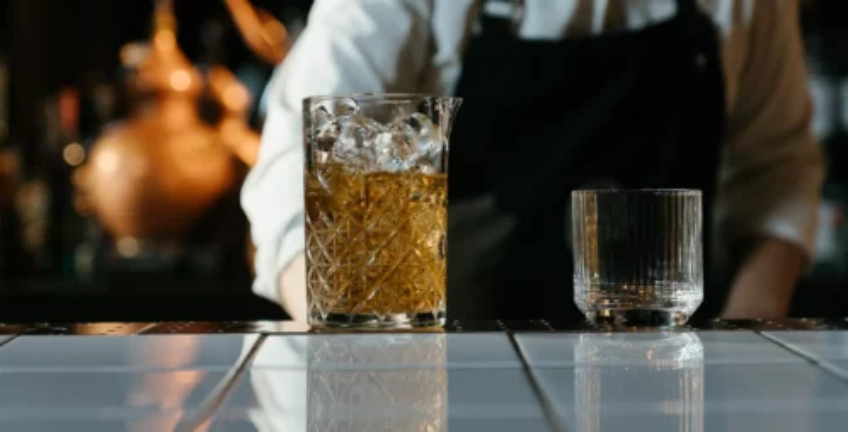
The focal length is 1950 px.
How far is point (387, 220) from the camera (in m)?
1.265
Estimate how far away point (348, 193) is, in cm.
127.2
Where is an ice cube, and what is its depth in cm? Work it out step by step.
Location: (358, 142)
Opposite edges: (353, 164), (363, 116)
Span in the image = sqrt((363 - 353)^2 + (164 - 116)^2) = 49 px
True span ≈ 3.2 cm
Distance = focal length * true span / span in the image = 1950 * 3.2 / 49 = 127.3 cm
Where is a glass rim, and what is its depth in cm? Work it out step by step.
Location: (382, 97)
Opposite edges: (303, 99), (460, 97)
Span in the image = sqrt((460 - 303)^2 + (99 - 97)^2) = 157 px
True span ≈ 10.2 cm
Distance = focal length * true span / span in the image = 1950 * 10.2 / 157 = 126.7 cm
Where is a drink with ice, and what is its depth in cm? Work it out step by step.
Location: (377, 210)
Opposite edges: (375, 325), (378, 96)
Span in the image = sqrt((378 - 375)^2 + (325 - 96)^2) = 229 px
True span ≈ 15.0 cm
Distance = focal length * true span / span in the image = 1950 * 15.0 / 229 = 127.7 cm
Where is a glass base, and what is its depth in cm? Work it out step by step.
Location: (377, 320)
Opposite edges: (309, 322), (443, 320)
Span in the image = sqrt((443 - 309)^2 + (322 - 320)^2) = 134 px
True span ≈ 8.7 cm
Distance = focal length * true span / span in the image = 1950 * 8.7 / 134 = 126.6 cm
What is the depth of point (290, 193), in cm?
188.4
